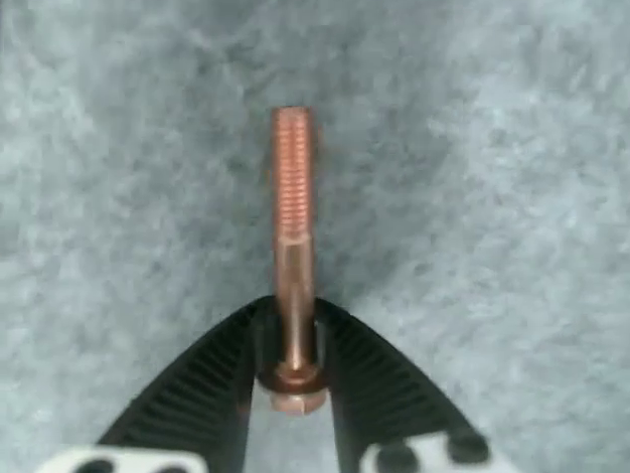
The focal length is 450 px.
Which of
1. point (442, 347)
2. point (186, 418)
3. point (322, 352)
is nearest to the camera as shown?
point (186, 418)

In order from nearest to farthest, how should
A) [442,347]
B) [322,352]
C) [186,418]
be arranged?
[186,418], [322,352], [442,347]

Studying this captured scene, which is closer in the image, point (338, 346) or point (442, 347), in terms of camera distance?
point (338, 346)

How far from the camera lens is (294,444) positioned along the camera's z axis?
142 mm

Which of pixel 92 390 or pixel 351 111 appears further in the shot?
pixel 92 390

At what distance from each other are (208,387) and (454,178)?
7.4cm

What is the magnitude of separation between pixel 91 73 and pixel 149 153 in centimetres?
2.0

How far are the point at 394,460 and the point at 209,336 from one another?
5.0 cm

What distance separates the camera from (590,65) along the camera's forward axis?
0.102 m

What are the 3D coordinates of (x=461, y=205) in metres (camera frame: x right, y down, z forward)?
(0.037, -0.008, 0.113)

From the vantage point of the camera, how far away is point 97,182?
10.9 centimetres

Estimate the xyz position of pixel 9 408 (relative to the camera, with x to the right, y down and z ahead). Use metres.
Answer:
(-0.090, 0.051, 0.134)

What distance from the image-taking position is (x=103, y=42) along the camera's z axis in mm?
98

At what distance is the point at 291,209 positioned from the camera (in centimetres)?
9.8

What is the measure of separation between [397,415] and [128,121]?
0.085 m

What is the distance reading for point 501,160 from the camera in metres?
0.109

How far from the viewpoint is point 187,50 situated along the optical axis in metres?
0.099

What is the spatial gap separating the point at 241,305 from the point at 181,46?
65 mm

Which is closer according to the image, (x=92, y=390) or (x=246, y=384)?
(x=246, y=384)

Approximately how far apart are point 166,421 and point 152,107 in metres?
0.067

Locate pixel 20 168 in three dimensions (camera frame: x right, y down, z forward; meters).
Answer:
(-0.070, -0.016, 0.108)

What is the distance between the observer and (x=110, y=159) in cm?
10.7

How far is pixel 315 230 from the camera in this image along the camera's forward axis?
0.115m
